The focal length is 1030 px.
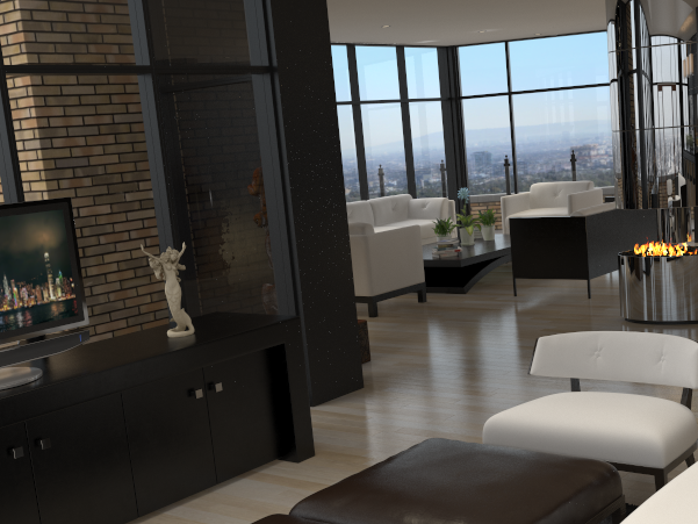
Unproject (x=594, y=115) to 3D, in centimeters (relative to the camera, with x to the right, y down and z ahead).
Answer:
(331, -198, 1380)

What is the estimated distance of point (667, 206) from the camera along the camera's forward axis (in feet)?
24.7

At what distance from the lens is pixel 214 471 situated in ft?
16.0

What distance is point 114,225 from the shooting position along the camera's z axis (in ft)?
17.5

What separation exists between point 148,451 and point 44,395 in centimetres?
65

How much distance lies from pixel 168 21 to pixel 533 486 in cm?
347

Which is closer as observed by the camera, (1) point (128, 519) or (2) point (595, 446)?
(2) point (595, 446)

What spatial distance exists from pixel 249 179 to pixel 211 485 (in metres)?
1.92

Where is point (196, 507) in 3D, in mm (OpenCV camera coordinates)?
(-695, 1123, 4705)

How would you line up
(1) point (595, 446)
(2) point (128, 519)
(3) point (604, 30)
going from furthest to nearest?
(3) point (604, 30)
(2) point (128, 519)
(1) point (595, 446)

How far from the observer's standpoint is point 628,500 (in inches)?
166

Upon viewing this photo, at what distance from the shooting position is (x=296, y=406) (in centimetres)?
519

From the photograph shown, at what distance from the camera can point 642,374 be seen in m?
4.29

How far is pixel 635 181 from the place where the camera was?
25.1 ft

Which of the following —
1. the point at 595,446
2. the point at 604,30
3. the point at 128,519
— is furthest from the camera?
the point at 604,30

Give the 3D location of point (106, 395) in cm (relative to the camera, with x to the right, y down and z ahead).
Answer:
(-101, 56, 433)

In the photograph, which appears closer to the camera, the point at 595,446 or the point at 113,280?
the point at 595,446

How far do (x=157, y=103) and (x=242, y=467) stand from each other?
6.32ft

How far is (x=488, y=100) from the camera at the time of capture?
14.2 m

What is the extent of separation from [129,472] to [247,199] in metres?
2.01

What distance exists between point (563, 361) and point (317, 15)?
9.54 feet

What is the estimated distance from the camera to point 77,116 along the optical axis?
5168mm

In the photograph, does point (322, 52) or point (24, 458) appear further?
point (322, 52)
